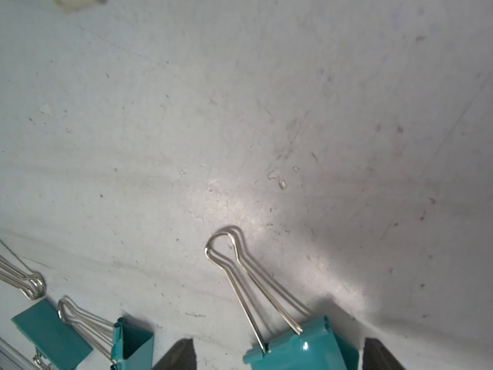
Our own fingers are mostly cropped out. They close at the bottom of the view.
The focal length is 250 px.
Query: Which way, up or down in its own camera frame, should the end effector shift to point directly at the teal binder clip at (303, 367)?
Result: down
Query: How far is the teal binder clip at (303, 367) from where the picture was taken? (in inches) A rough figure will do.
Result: 4 inches
